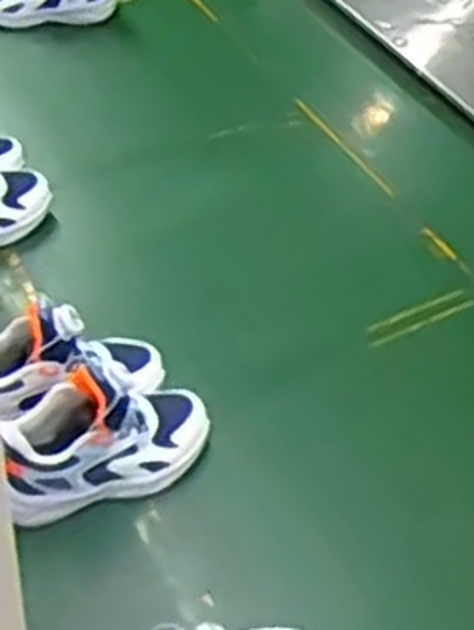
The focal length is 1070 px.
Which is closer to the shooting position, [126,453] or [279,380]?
[126,453]

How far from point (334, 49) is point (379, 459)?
0.838 m

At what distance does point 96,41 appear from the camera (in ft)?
4.839

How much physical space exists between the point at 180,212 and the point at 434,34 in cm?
66.0

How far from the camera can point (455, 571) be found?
91.6 cm

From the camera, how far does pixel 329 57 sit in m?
1.636

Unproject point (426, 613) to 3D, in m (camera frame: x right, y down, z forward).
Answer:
(0.156, 0.242, 0.901)

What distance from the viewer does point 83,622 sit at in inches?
35.64

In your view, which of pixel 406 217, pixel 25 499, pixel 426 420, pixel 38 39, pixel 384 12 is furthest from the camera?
pixel 384 12

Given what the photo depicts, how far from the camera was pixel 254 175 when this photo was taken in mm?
1273

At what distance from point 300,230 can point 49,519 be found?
1.488 feet

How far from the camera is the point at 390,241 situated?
122.1 cm

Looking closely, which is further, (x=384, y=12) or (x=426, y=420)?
(x=384, y=12)

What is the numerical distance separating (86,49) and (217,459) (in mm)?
708

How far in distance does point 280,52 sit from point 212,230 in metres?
0.529

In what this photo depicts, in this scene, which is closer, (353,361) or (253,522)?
(253,522)

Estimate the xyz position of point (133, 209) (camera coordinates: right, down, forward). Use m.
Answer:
(-0.117, -0.121, 1.210)

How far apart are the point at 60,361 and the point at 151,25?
2.346 feet

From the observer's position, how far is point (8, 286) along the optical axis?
3.692 feet

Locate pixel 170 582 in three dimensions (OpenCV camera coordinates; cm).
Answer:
(-5.4, 22.1, 92.9)

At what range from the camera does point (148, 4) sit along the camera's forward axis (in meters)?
1.500

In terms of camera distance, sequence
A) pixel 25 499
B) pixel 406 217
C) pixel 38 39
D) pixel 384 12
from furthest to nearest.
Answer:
pixel 384 12 → pixel 38 39 → pixel 406 217 → pixel 25 499

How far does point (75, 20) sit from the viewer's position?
1463 millimetres
